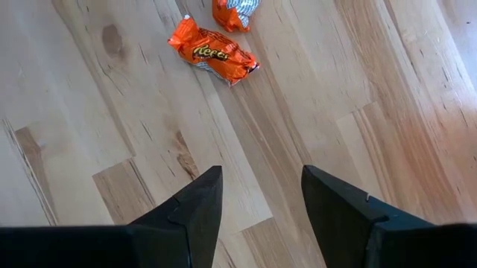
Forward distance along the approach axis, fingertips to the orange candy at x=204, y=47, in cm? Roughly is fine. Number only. 11
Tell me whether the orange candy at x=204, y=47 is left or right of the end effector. left
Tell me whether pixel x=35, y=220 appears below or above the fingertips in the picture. below
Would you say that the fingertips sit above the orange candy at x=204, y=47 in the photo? no
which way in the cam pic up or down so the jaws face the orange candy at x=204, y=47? up
